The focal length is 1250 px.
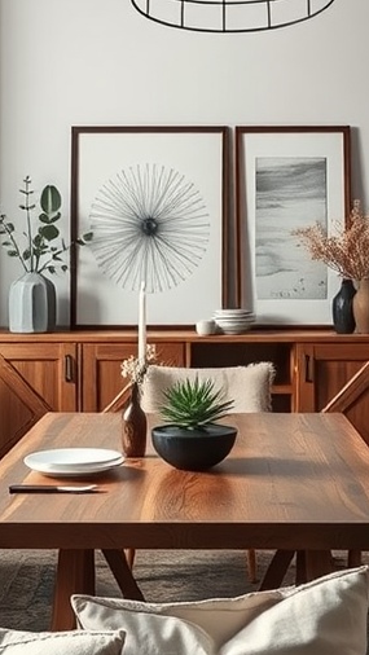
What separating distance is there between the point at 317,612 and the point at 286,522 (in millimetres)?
480

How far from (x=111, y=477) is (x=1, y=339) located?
2812 millimetres

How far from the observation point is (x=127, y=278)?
642 cm

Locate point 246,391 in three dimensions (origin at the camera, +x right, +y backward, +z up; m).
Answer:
(0.25, -4.95, -0.25)

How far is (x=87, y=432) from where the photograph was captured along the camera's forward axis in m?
3.94

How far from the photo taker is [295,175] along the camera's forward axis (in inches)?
253

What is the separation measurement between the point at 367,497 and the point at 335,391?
3111 millimetres

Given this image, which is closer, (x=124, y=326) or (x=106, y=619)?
(x=106, y=619)

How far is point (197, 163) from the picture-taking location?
6415mm

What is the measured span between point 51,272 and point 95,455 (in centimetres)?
314

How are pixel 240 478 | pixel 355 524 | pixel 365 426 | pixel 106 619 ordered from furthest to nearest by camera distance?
pixel 365 426 → pixel 240 478 → pixel 355 524 → pixel 106 619

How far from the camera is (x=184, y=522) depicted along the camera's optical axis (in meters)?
2.62

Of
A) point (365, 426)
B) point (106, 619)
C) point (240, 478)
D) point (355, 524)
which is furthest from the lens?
point (365, 426)

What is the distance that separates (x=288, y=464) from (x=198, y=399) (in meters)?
0.30

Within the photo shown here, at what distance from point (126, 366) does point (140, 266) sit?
2921mm

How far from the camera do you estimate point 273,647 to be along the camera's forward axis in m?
2.09

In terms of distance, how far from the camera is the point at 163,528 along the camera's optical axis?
2.61 meters

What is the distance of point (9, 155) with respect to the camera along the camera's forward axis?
6430 mm

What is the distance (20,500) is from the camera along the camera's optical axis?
9.44 ft

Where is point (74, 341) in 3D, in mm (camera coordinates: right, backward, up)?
(-524, -5922, -65)

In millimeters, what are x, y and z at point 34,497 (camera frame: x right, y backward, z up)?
(-353, -2913, -400)

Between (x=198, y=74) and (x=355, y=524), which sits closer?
(x=355, y=524)
